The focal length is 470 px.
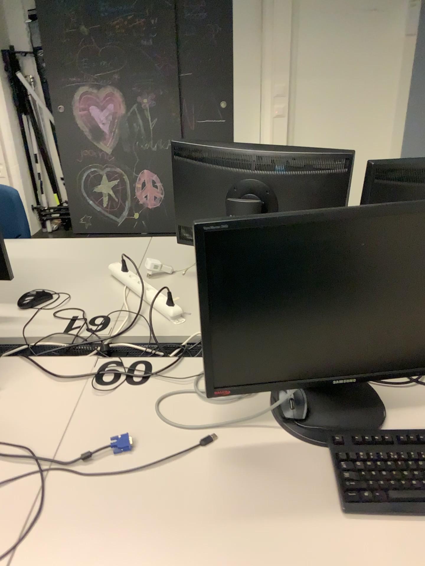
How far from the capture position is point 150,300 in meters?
1.52

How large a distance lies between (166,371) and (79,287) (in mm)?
603

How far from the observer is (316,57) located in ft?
11.5

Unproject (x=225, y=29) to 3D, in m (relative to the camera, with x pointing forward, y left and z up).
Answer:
(3.49, -0.11, 1.84)

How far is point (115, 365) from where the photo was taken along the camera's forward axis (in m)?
1.23

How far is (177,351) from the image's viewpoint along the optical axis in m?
1.30

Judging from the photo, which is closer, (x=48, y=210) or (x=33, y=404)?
(x=33, y=404)

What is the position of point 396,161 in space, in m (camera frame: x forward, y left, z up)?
(1.35, -0.53, 0.33)

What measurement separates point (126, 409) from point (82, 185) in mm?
3315

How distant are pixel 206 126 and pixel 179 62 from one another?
1.69ft

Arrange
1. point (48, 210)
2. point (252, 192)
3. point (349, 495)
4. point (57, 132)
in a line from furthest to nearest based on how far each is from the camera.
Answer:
point (48, 210)
point (57, 132)
point (252, 192)
point (349, 495)

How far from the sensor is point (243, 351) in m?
0.91

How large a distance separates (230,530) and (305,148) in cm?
101

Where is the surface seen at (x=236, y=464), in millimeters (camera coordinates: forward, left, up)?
(920, -49, -367)

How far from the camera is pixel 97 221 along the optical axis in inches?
164

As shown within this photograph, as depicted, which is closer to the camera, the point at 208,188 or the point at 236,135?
the point at 208,188

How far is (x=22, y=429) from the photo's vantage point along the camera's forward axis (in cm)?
102

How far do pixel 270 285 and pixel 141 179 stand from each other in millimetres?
3265

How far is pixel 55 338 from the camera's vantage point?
4.52 ft

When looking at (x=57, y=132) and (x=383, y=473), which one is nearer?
(x=383, y=473)

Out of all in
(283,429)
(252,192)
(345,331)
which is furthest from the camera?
(252,192)

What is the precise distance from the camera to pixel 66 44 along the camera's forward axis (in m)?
3.57

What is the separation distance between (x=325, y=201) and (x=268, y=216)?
64 cm
